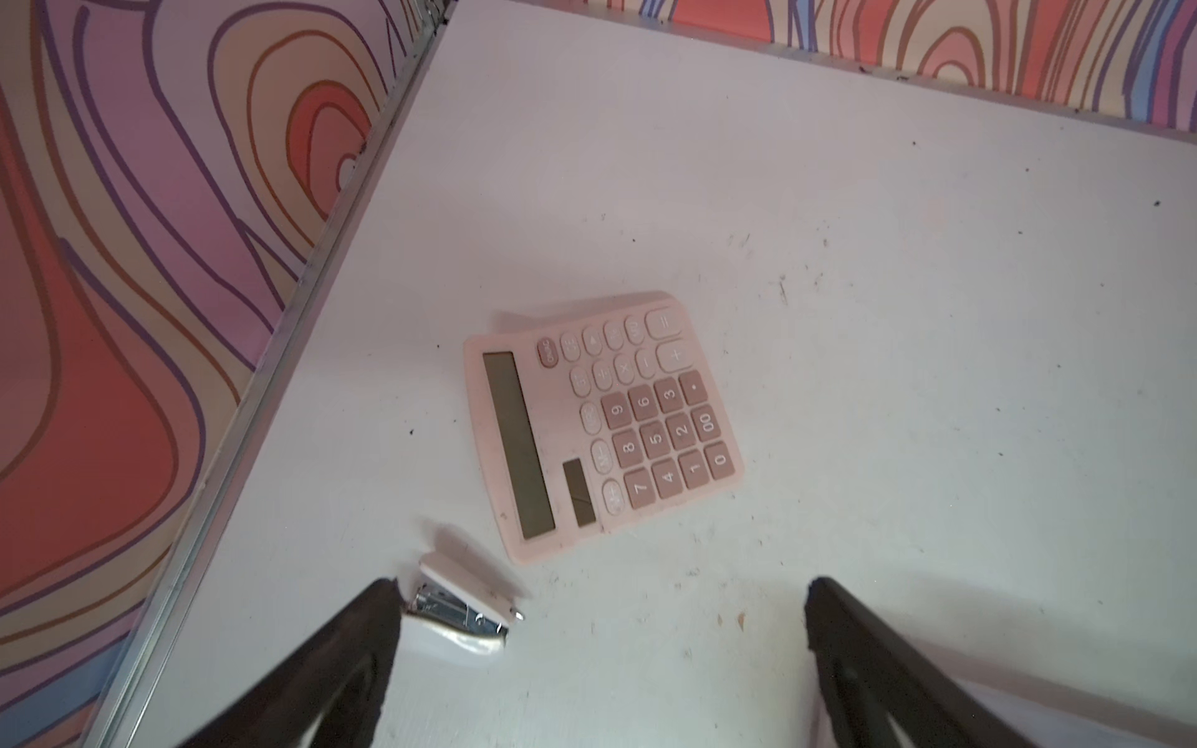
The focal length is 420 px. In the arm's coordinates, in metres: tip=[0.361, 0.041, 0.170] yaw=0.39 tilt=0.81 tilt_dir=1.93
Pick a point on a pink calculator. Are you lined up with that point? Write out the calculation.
Pink calculator: at (605, 440)
Spot straight below the gripper: (590, 561)
Offset right in the image: about 0.009 m
Offset up in the image: about 0.061 m
Image right, in the arm's axes = (cos(yaw), sin(yaw)) = (cos(0.39), sin(0.39)) = (0.925, 0.380)
Image up, in the arm's axes = (-sin(yaw), cos(yaw)) = (-0.380, 0.925)
Move = offset right * image right + offset up * image up = 0.009 * (0.925, 0.380) + 0.061 * (-0.380, 0.925) = (-0.015, 0.060) m
New position = tip + move = (0.361, 0.041) + (-0.015, 0.060) = (0.346, 0.101) m
Distance to move = sqrt((-0.015)^2 + 0.060^2) = 0.062 m
Lined up (within 0.02 m)? 0.062 >= 0.02, so no
